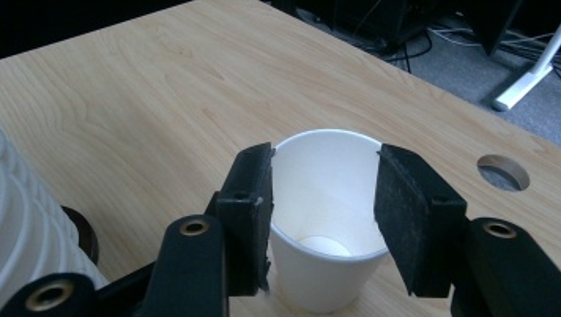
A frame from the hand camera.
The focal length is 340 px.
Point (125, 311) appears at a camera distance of 0.065 meters.
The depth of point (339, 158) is 0.221 meters.
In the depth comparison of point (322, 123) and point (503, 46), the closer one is point (322, 123).
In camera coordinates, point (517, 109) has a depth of 1.377 meters.
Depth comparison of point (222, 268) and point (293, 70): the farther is point (293, 70).
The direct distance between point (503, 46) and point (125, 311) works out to 2.094 meters.
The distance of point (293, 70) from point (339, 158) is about 0.265 meters.
